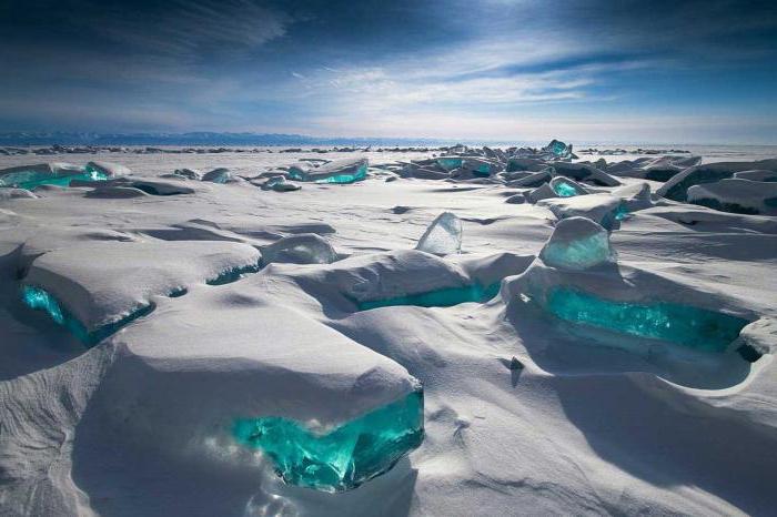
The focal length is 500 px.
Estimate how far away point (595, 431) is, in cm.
159.9
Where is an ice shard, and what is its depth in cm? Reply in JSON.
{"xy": [648, 320], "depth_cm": 218.6}
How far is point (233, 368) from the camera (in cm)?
150.0
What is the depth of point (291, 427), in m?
1.388
